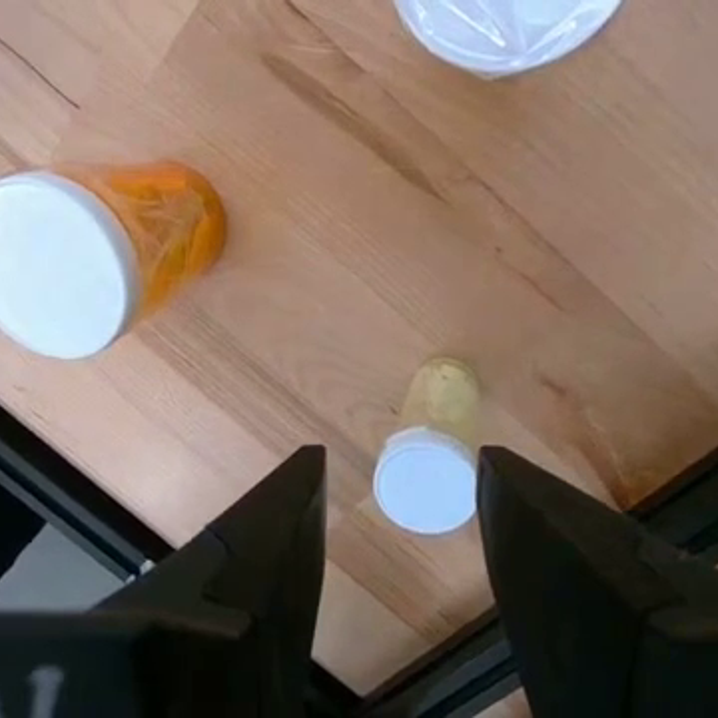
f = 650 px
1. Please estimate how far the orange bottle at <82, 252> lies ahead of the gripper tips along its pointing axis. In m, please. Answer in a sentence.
Counting only the direction the gripper points, the orange bottle at <82, 252> is ahead of the jaw tips by 0.05 m.
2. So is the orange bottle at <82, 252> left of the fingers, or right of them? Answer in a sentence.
With respect to the fingers, the orange bottle at <82, 252> is located on the left.
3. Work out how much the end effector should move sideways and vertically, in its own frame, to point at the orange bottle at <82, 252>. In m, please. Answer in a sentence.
Aligning the claw with the orange bottle at <82, 252> in the end effector's frame takes 0.07 m left and 0.03 m up.
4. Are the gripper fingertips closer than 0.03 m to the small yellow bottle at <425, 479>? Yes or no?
no
